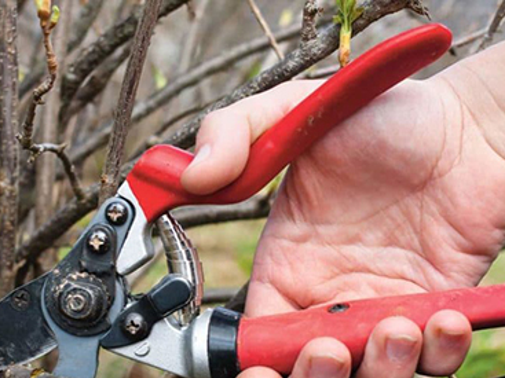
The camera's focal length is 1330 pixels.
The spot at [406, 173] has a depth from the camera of four hundred seventy-four millimetres.
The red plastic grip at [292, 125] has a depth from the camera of four hundred thirty millimetres.
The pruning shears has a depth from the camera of four hundred twenty-three millimetres.
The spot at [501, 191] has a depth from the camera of four hundred seventy-two millimetres.
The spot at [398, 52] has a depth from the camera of four hundred thirteen millimetres.
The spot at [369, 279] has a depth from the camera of four hundred seventy-nine millimetres.
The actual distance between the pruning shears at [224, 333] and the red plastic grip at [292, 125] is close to seventy-one millimetres.
